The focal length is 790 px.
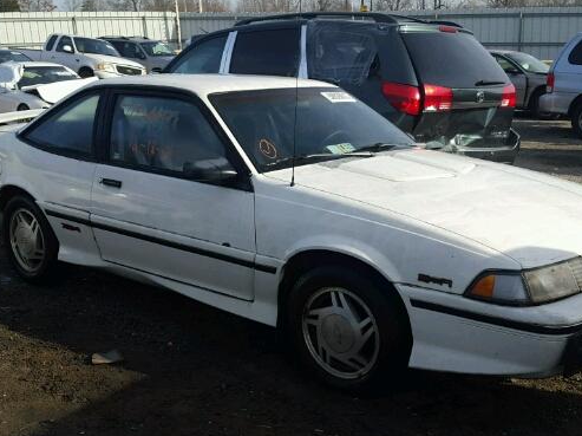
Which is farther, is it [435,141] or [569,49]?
[569,49]

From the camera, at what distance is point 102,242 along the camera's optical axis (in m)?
4.94

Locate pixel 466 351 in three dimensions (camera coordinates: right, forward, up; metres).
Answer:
(0.76, 3.40, -0.58)

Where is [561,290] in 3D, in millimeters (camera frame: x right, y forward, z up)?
(1160, 3353, -309)

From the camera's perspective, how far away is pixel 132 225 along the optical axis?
4.68m

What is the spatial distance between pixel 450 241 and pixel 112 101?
2.56 metres

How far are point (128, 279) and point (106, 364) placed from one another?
1073 millimetres

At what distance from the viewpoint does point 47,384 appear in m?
4.08

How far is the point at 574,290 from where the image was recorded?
3394mm

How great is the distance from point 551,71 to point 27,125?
437 inches

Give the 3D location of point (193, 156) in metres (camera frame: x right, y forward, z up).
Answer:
(-0.55, 4.48, 0.35)

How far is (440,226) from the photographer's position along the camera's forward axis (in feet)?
11.5

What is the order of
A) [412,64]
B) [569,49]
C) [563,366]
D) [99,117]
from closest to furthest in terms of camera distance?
[563,366] → [99,117] → [412,64] → [569,49]

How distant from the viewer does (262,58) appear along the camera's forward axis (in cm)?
800

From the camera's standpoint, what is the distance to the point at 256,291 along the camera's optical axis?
4.13 m

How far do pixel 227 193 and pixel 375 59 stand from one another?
3.53m

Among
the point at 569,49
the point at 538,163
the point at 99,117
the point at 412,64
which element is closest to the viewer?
the point at 99,117

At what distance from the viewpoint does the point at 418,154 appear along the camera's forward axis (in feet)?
15.6

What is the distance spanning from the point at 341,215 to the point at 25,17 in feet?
122

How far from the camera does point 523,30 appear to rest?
2964cm

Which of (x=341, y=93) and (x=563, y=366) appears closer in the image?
(x=563, y=366)

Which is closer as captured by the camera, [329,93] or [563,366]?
[563,366]

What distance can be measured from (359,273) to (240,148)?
3.48 ft
